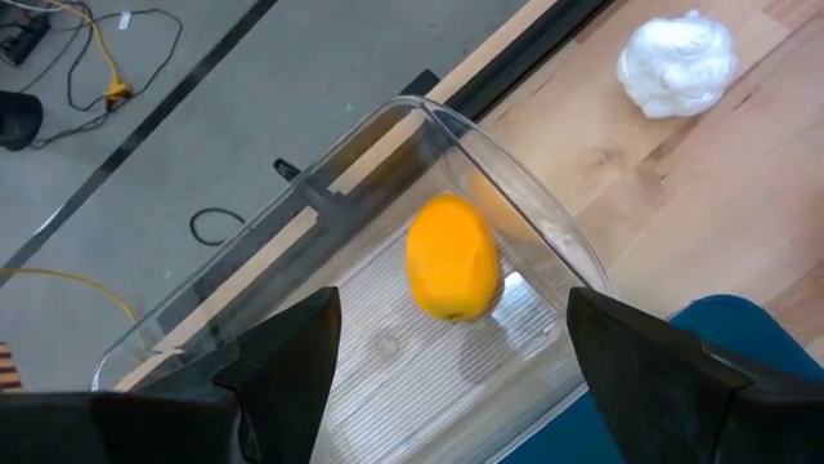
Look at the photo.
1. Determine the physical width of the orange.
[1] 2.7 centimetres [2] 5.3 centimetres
2
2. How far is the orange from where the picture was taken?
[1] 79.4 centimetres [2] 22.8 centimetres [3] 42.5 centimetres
2
